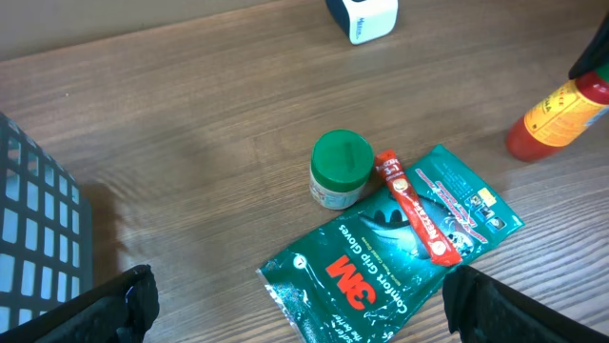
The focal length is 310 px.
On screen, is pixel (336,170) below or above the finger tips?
above

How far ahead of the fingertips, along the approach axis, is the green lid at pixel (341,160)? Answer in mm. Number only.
226

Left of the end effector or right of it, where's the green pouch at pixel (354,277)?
right

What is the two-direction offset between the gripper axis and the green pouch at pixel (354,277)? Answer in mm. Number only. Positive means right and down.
54, 178

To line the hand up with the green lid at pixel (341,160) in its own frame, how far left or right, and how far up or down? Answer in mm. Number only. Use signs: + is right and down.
38, 60

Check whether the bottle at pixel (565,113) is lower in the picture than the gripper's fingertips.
no

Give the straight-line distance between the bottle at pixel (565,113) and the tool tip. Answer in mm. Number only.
382

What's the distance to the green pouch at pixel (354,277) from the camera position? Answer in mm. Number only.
335

